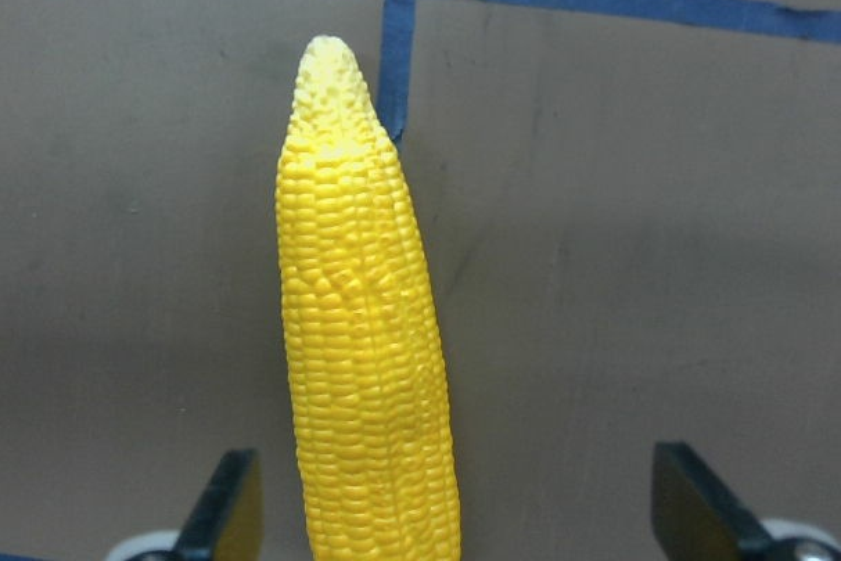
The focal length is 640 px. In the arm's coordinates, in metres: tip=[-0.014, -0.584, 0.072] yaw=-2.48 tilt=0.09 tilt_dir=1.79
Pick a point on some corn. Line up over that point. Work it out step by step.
Corn: at (367, 381)
Going straight down, the gripper lands at: (445, 387)
Gap right in the picture ≈ -0.022 m
Gap up in the picture ≈ 0.009 m
Picture right, in the arm's axes = (cos(yaw), sin(yaw)) = (cos(-2.48), sin(-2.48)) = (-0.789, -0.614)
Picture up, in the arm's axes = (-sin(yaw), cos(yaw)) = (0.614, -0.789)
Move = gap right × picture right + gap up × picture up = -0.022 × (-0.789, -0.614) + 0.009 × (0.614, -0.789) = (0.023, 0.006) m
Target = tip + move = (-0.014, -0.584) + (0.023, 0.006) = (0.009, -0.578) m
Length of the move = √(0.023² + 0.006²) = 0.024 m
Already lined up (within 0.02 m)? 0.024 ≥ 0.02, so no
